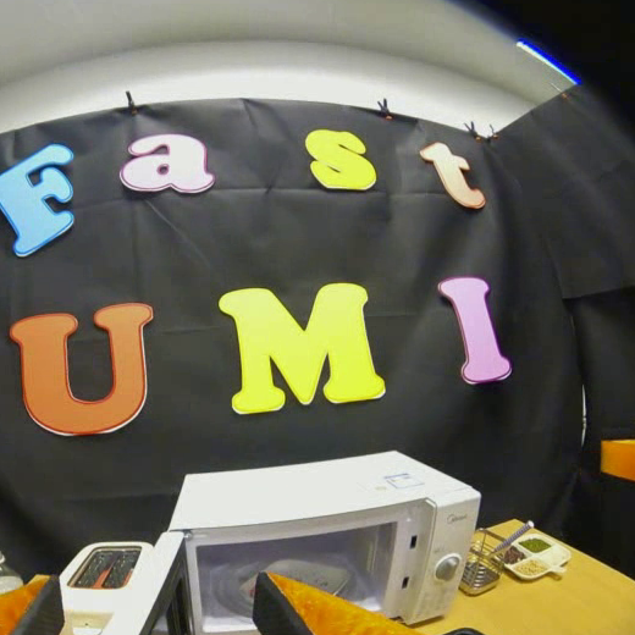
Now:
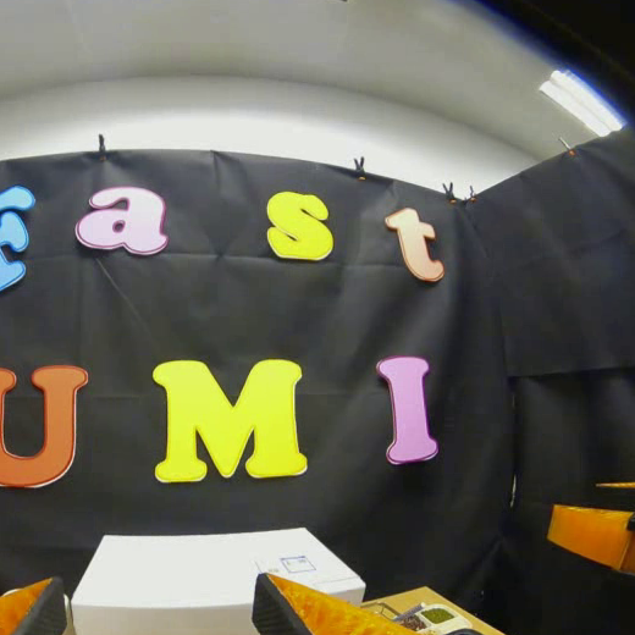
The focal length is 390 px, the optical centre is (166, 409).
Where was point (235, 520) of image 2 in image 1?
[322, 447]
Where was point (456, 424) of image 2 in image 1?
[523, 344]
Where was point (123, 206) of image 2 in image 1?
[164, 152]
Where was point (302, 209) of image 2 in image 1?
[339, 144]
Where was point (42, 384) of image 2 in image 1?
[105, 324]
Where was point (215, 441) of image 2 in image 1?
[290, 367]
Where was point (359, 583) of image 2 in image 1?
[472, 493]
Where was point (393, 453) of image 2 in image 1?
[468, 373]
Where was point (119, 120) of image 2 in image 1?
[138, 84]
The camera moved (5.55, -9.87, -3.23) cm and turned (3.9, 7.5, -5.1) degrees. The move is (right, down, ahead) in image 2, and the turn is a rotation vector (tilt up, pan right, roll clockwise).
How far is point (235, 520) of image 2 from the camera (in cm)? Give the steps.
Match in image 1: (322, 447)
Lens distortion: too large to triangulate
Depth by eye ~ 83.5 cm
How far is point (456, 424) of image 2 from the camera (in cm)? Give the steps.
Match in image 1: (523, 344)
Lens distortion: too large to triangulate
Depth by eye ~ 83.1 cm
